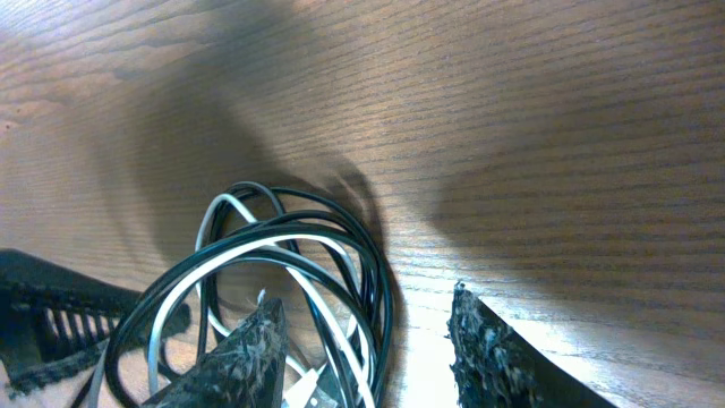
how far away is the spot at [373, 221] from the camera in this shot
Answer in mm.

159 mm

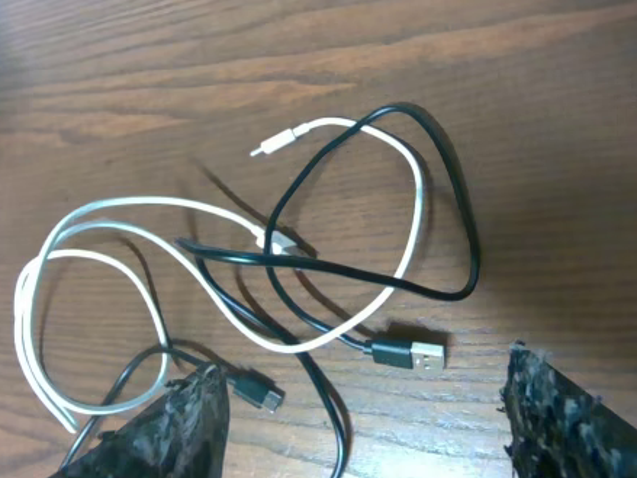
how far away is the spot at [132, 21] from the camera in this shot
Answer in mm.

318 mm

